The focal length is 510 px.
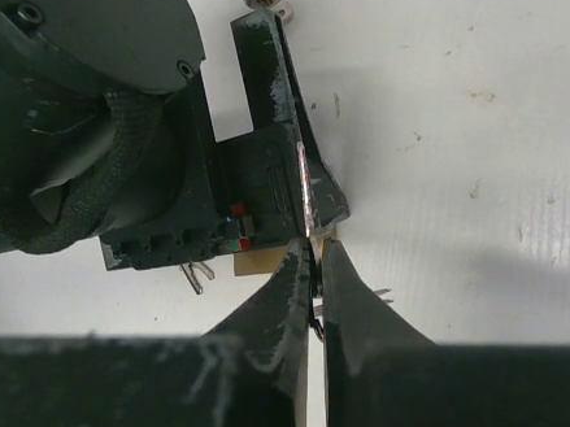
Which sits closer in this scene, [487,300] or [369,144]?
[487,300]

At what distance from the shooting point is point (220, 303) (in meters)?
0.338

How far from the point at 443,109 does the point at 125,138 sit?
0.172 metres

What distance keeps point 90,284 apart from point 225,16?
235 millimetres

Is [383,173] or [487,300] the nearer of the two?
[487,300]

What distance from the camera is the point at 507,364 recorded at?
0.033m

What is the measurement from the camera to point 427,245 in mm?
259

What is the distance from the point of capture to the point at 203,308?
346mm

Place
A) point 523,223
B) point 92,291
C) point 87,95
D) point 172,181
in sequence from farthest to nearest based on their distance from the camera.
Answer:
point 92,291
point 523,223
point 172,181
point 87,95

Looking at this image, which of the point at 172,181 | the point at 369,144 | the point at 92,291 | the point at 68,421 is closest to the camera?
the point at 68,421

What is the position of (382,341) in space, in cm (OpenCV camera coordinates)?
(1.5, 2.0, 7.8)

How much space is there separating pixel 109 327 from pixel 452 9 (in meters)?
0.328

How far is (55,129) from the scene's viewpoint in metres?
0.140

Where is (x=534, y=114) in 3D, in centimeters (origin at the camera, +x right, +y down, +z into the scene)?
(12.0, -4.7, 23.2)

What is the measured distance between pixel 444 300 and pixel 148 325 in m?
0.220

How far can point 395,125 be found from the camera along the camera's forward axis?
27.4 centimetres

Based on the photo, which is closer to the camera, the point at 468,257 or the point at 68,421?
the point at 68,421

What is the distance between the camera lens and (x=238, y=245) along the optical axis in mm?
214

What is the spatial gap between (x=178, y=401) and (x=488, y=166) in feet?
0.784

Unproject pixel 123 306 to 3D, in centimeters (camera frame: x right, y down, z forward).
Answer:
(-12.0, 7.0, 39.2)

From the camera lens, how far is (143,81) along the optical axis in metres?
0.148

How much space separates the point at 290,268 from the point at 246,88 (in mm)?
124

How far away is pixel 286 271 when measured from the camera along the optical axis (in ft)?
0.378
